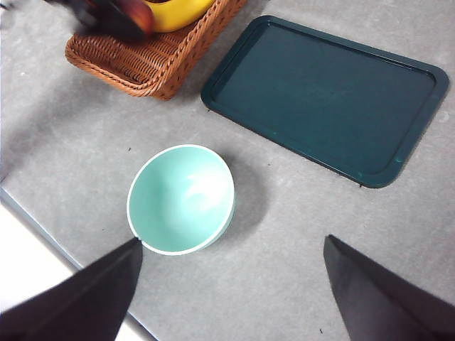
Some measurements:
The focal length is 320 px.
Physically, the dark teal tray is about 10.7 inches in length.
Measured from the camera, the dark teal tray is 15.4 inches away.
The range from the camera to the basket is 19.2 inches.
